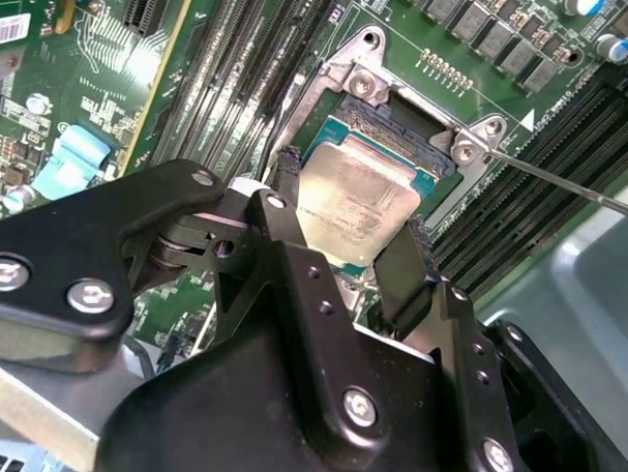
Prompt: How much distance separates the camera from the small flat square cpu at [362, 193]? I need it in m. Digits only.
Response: 0.142

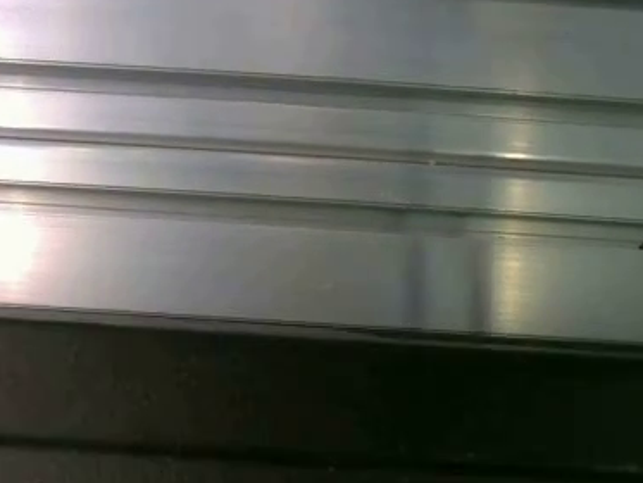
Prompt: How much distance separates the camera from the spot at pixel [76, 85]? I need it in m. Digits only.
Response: 0.225

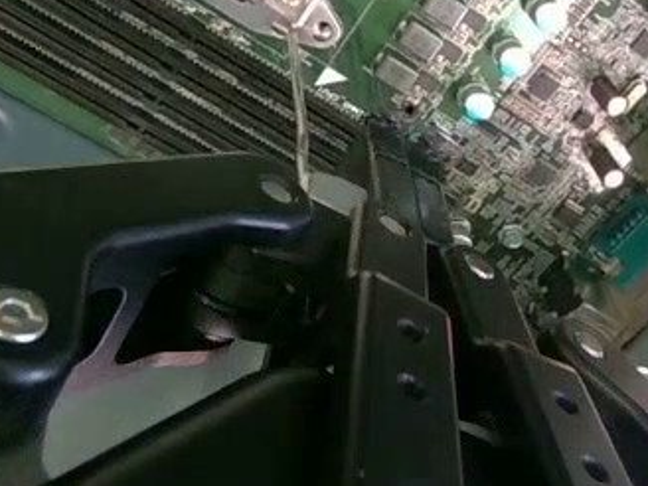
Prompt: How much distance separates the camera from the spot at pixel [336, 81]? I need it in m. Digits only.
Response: 0.211

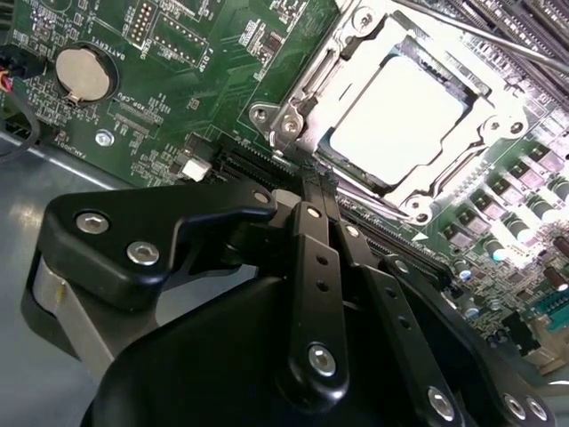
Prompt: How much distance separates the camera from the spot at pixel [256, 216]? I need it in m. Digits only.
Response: 0.107

